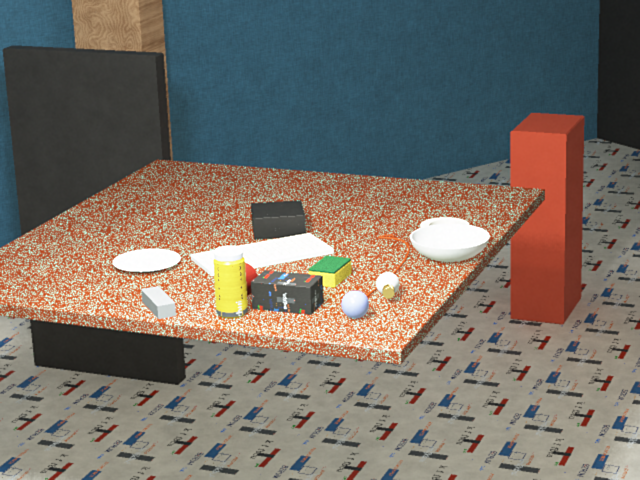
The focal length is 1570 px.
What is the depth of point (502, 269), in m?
5.626
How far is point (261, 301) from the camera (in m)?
3.287
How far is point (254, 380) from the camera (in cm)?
476.6
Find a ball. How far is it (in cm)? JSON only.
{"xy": [355, 304], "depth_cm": 319.7}
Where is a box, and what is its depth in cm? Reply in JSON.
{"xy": [278, 219], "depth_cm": 372.7}
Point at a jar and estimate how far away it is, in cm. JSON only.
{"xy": [230, 282], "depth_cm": 322.3}
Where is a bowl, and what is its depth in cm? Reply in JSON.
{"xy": [449, 241], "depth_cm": 363.2}
